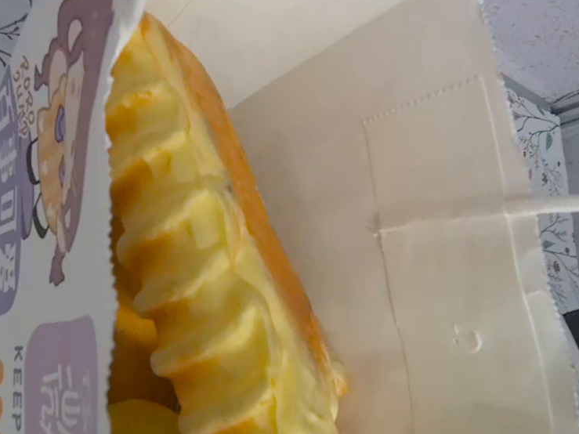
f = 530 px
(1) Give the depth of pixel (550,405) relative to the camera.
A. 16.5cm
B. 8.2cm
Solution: A.
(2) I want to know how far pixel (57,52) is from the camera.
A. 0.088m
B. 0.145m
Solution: B.
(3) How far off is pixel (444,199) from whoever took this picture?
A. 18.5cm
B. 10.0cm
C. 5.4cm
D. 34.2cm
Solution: A.
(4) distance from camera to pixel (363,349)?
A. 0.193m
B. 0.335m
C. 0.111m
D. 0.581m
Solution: A.
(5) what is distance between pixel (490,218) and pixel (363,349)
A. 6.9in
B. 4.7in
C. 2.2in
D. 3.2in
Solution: C.
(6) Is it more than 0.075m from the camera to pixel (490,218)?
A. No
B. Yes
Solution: B.
